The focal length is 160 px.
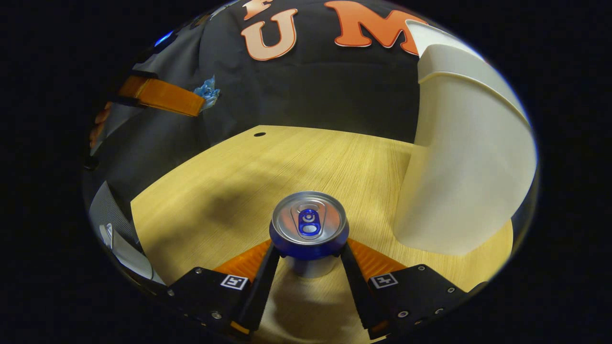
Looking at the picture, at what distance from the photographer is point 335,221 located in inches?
4.25

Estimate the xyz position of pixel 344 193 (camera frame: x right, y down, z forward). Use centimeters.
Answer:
(6.8, 3.7, 27.5)

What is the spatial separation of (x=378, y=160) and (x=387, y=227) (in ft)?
0.736

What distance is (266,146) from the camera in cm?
47.7

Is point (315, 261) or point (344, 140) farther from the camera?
point (344, 140)

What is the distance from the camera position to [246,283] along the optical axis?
64mm

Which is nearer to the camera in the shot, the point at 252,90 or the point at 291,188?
the point at 291,188

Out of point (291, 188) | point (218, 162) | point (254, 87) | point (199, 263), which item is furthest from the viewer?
point (254, 87)

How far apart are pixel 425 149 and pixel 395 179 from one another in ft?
0.629

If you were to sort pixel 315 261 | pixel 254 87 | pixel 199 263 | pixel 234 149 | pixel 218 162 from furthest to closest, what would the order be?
1. pixel 254 87
2. pixel 234 149
3. pixel 218 162
4. pixel 199 263
5. pixel 315 261

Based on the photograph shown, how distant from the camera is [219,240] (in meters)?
0.192

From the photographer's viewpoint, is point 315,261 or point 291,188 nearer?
point 315,261

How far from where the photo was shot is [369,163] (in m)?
0.356

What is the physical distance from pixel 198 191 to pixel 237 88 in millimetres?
612

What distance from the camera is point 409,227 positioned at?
0.154 meters

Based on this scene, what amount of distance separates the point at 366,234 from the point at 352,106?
1.531 feet

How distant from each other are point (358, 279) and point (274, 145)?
47.1 centimetres

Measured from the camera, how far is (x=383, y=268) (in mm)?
80

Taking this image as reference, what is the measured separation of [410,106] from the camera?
0.357 m

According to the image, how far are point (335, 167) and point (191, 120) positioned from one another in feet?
2.871

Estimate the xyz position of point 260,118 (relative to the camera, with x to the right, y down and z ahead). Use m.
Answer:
(-0.235, -0.325, 0.692)

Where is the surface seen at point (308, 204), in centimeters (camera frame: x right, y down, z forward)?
(0.1, 2.5, 12.0)

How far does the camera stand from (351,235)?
0.198 m
